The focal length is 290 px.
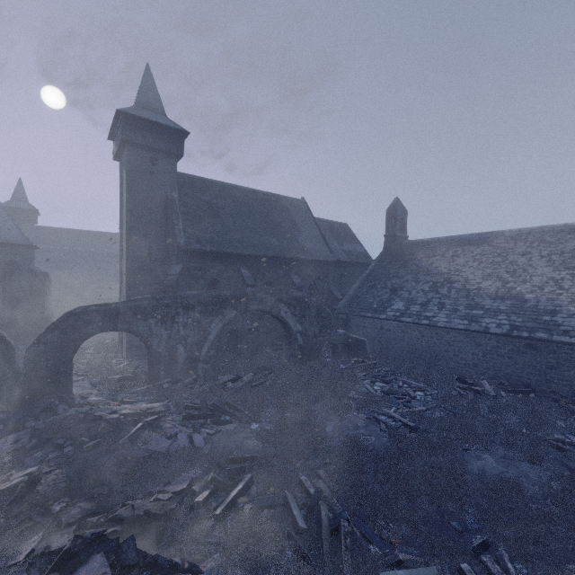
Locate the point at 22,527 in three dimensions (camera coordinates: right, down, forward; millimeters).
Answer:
(-5083, 4617, 5523)

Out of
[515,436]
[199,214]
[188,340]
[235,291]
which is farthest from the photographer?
[199,214]

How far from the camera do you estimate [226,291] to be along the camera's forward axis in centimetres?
1512

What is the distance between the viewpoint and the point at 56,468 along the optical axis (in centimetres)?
687

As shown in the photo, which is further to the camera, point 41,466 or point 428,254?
point 428,254

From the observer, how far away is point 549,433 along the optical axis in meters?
9.87

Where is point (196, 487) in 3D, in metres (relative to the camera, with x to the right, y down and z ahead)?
(-2.10, 4.61, 6.63)

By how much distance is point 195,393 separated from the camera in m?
12.4

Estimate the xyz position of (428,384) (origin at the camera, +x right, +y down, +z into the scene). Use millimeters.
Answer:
(7183, 4980, 14688)

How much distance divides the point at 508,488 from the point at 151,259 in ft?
64.9

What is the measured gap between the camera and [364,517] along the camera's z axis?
6059mm

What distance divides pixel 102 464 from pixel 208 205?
17287mm

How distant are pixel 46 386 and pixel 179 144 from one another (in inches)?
640

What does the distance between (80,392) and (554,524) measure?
16497 mm

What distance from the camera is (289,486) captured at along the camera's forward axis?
6840 millimetres

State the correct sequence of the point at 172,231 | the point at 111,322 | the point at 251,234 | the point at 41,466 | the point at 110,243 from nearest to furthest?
the point at 41,466, the point at 111,322, the point at 172,231, the point at 251,234, the point at 110,243

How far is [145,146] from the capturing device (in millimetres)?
18641

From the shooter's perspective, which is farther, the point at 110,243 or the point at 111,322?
the point at 110,243

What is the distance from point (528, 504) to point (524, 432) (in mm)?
3750

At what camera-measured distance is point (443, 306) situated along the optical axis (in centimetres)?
1788

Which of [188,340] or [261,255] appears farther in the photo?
[261,255]

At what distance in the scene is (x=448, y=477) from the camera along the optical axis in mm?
7148

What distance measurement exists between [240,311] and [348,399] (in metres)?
6.97
